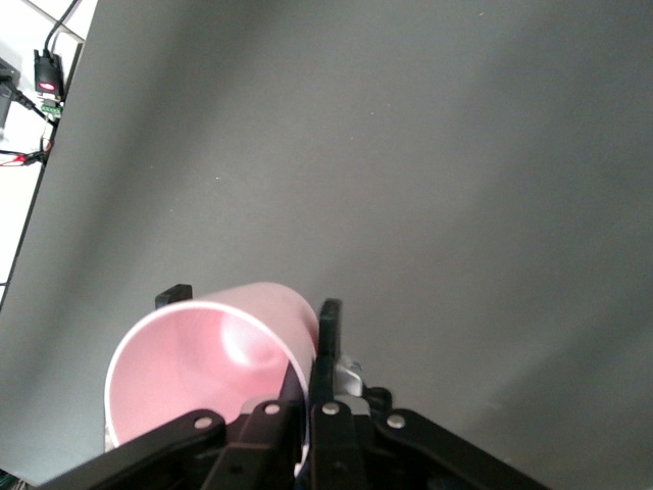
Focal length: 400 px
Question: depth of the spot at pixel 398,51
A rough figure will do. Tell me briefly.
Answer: Roughly 48 centimeters from the viewpoint.

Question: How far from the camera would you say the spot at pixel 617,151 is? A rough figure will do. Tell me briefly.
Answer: Around 48 centimeters.

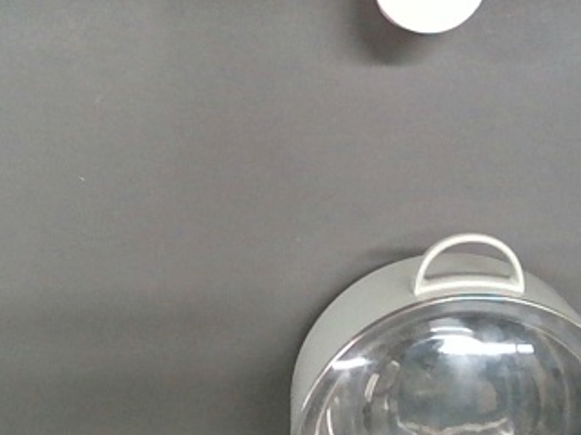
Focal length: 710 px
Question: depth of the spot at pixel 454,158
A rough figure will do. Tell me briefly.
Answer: Roughly 56 centimeters from the viewpoint.

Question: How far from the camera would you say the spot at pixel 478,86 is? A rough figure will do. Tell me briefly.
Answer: Around 55 centimeters.

